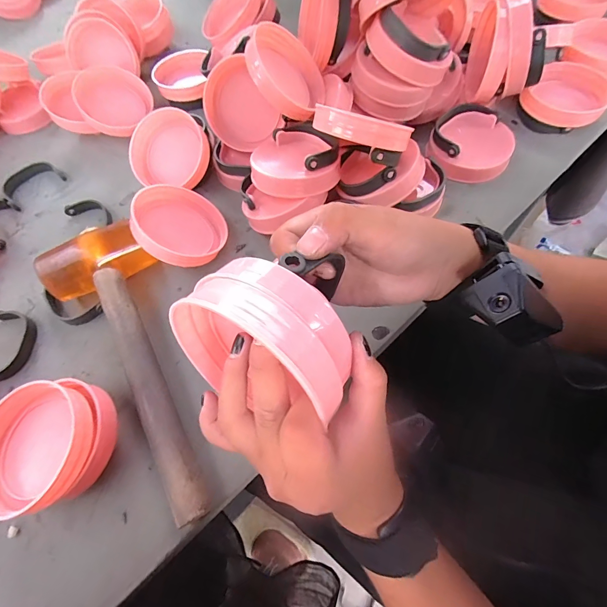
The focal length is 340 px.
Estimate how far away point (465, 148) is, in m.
0.400
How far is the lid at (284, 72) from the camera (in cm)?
37.7
